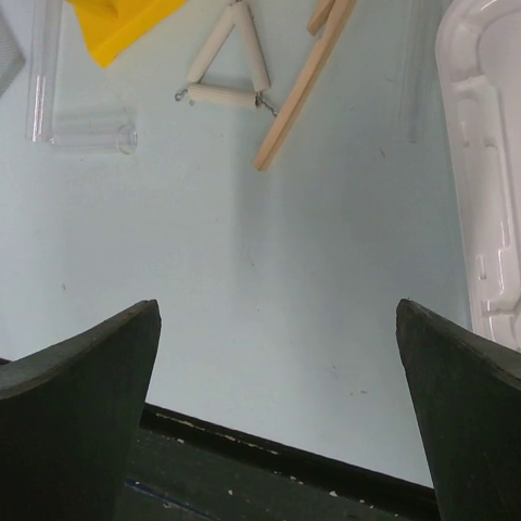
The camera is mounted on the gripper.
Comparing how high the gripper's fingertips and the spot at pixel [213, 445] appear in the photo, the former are higher.
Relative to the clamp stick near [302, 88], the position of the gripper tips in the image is lower.
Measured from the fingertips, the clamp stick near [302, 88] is 16.6 centimetres away.
